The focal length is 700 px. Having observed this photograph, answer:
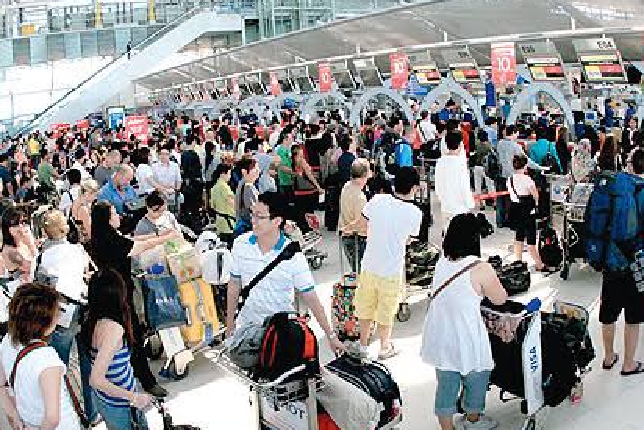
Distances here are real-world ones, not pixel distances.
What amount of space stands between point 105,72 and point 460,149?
27.3 meters

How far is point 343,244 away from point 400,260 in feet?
7.14

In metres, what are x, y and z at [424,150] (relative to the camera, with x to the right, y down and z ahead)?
(2.03, -1.27, 13.94)

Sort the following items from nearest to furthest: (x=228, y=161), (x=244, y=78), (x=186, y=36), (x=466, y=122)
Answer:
(x=228, y=161) → (x=466, y=122) → (x=244, y=78) → (x=186, y=36)

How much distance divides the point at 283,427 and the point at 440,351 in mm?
1146

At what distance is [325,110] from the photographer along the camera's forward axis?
24.9 m

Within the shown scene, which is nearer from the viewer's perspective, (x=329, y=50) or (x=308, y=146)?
(x=308, y=146)

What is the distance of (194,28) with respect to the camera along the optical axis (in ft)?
113

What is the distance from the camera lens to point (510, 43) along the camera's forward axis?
529 inches

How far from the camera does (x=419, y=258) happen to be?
7459mm

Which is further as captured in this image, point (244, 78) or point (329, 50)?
point (244, 78)

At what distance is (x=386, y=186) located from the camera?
6.92 metres

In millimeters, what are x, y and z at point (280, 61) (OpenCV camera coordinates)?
(-1442, -5306, 24319)

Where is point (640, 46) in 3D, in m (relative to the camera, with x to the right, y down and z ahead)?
(5.67, -3.01, 12.69)

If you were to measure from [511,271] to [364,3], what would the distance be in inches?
1200

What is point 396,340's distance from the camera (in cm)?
677

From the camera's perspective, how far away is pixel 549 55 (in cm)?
1355

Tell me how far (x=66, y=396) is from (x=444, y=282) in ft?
7.84

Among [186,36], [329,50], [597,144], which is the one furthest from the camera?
[186,36]

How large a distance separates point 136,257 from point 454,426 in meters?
3.09

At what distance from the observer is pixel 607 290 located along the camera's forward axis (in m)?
5.57

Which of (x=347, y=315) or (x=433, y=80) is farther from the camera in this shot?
(x=433, y=80)

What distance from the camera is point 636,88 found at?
21.8 m
